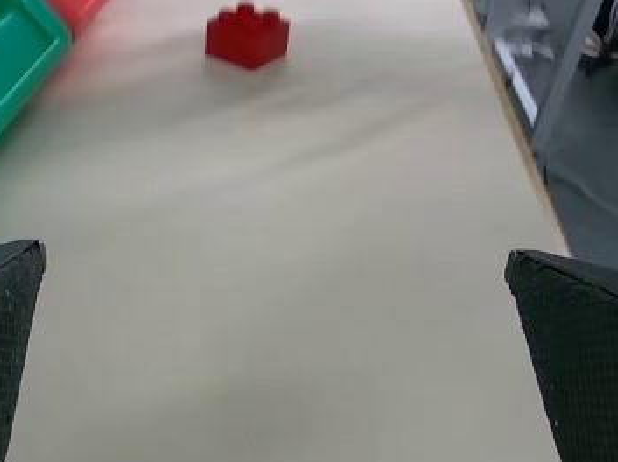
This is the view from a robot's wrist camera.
Looking at the picture, what's the actual width of the red block located at x=245, y=37?
27 mm
What is the longest dimension of the red block located at x=245, y=37?
41 mm
What's the camera depth reading for the red block located at x=245, y=37?
334 mm
